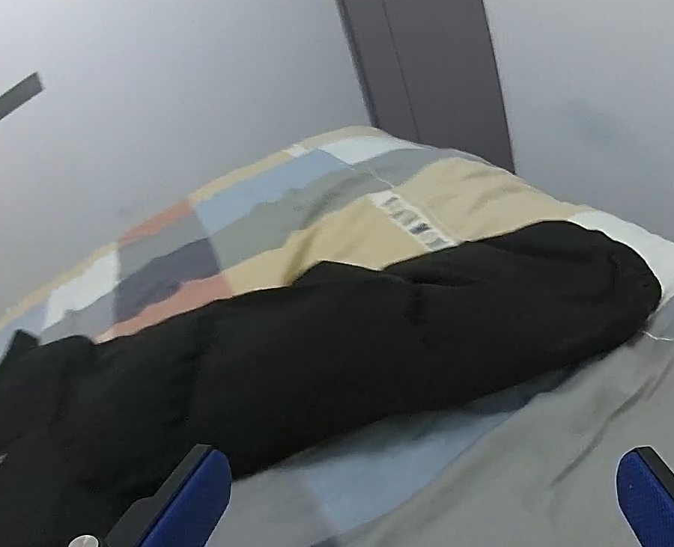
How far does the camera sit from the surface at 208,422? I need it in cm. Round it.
31 cm
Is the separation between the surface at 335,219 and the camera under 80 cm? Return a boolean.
True
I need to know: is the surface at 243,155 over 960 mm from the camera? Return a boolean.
True
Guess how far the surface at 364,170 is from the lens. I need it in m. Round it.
0.71 m
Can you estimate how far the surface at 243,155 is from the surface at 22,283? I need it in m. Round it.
1.16 m
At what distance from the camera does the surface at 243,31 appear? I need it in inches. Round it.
68 in
